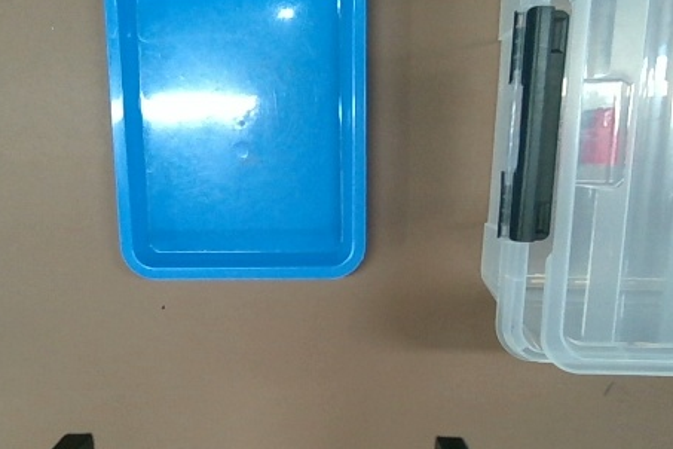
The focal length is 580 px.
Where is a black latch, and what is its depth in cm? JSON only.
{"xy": [538, 54], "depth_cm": 43.7}
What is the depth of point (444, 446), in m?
0.145
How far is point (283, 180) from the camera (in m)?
0.627
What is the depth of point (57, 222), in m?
0.643
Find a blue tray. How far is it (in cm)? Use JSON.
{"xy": [238, 46], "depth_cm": 60.3}
